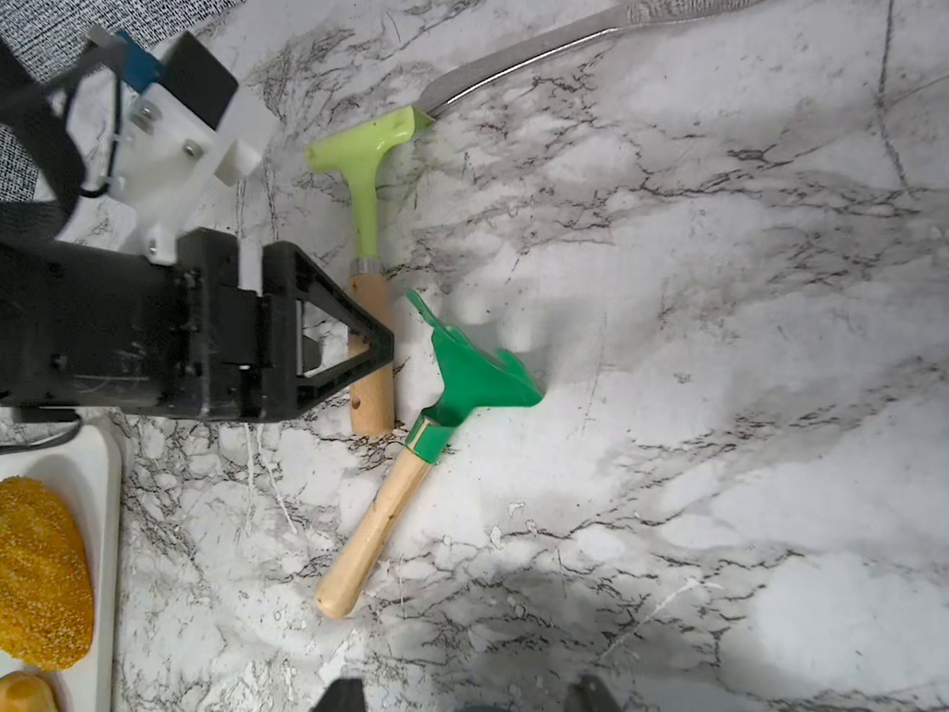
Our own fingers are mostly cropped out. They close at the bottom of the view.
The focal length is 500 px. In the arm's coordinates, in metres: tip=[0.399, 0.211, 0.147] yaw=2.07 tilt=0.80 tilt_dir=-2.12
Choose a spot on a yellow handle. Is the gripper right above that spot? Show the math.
Yellow handle: pixel (339, 589)
Where the gripper would land: (612, 616)
Offset right in the image ≈ -0.131 m
Offset up in the image ≈ 0.006 m
Image right, in the arm's axes = (cos(yaw), sin(yaw)) = (cos(2.07), sin(2.07)) = (-0.479, 0.878)
Image up, in the arm's axes = (-sin(yaw), cos(yaw)) = (-0.878, -0.479)
Move = offset right * image right + offset up * image up = -0.131 * (-0.479, 0.878) + 0.006 * (-0.878, -0.479) = (0.057, -0.118) m
New position = tip + move = (0.399, 0.211) + (0.057, -0.118) = (0.456, 0.093) m
Distance to move = sqrt(0.057^2 + (-0.118)^2) = 0.131 m
Lined up (within 0.02 m)? 0.131 >= 0.02, so no
